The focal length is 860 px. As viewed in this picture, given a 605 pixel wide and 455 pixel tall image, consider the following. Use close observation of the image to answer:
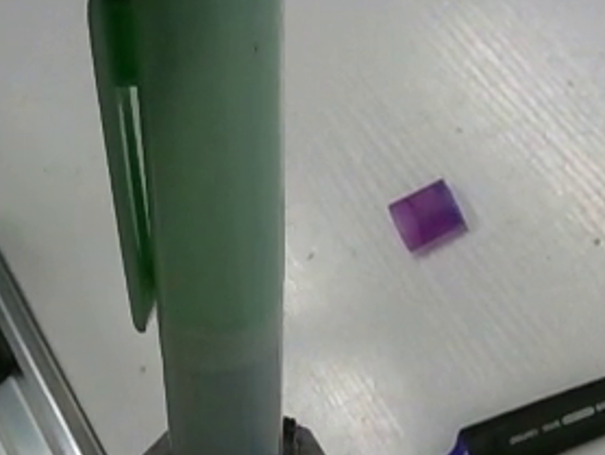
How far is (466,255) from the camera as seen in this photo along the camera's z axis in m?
0.427

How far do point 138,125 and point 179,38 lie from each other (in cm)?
1.2

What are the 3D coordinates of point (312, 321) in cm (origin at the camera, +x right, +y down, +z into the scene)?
(0.5, 5.0, 45.1)

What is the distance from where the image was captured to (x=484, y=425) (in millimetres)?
394

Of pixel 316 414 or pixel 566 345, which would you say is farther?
pixel 316 414

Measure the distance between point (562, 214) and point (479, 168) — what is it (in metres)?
0.047

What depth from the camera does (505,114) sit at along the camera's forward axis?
435mm

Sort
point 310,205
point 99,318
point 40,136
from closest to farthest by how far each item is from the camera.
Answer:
point 310,205 → point 99,318 → point 40,136

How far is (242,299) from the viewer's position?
0.307ft

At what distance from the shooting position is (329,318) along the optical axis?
1.469 feet

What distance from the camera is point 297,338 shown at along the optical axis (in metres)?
0.453

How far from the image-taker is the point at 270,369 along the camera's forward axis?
10.0cm

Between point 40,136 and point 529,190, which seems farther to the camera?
point 40,136

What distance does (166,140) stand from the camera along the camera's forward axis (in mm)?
86

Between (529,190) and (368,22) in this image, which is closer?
(529,190)

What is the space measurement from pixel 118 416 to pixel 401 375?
170 mm

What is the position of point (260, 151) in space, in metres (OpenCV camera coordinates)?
(-0.004, -0.007, 0.088)

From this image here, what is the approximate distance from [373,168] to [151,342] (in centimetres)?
15.9

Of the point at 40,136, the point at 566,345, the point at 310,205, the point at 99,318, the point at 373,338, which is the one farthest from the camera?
the point at 40,136

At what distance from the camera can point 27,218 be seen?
0.538 meters

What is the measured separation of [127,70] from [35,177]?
480 millimetres

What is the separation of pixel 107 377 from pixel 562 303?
0.257m

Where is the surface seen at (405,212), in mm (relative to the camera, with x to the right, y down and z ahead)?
(51, -7, 430)
